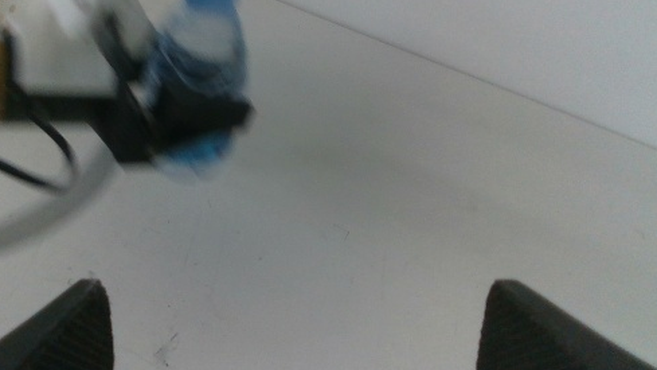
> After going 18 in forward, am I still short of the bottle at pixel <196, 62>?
No
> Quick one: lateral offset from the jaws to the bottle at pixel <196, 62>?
That's 1.8 in to the left.
